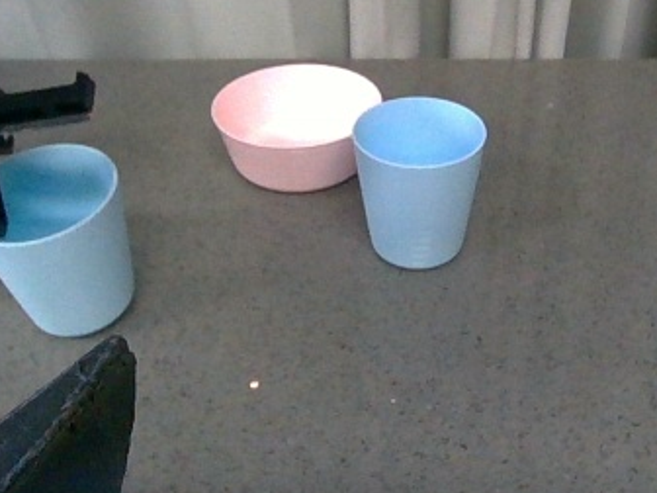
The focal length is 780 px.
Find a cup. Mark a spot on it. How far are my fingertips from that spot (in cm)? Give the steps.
Where the fingertips would meet: pixel (450, 354), depth ≈ 10.0 cm
Cup: pixel (417, 145), depth ≈ 48.5 cm
Forward = object depth - fingertip depth = 48.5 - 10.0 = 38.5 cm
Right of the fingertips ≈ 0.9 cm
Down from the fingertips ≈ -4.3 cm
Distance = √(forward² + right² + down²) = √(38.5² + 0.9² + (-4.3)²) = 38.7 cm
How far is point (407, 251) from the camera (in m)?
0.459
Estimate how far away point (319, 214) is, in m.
0.518
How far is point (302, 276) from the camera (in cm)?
46.4
